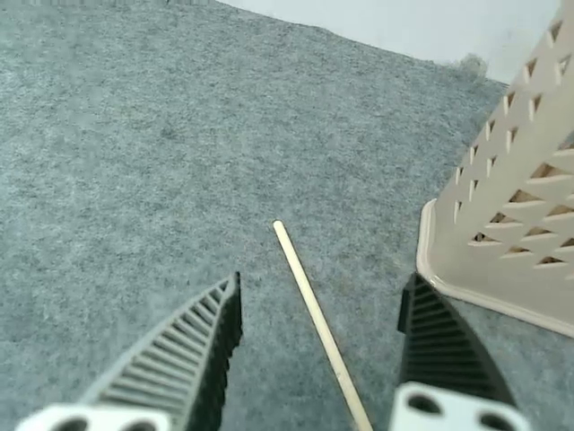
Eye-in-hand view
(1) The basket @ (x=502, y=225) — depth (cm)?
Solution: Roughly 18.2 cm from the viewpoint.
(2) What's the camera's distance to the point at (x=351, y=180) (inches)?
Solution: 10.8 in, roughly.
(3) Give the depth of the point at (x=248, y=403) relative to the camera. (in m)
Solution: Depth: 0.181 m.
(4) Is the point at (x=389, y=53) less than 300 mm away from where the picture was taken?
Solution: nope
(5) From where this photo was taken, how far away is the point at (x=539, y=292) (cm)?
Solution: Estimated at 20.8 cm.
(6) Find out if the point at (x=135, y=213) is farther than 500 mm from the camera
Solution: nope
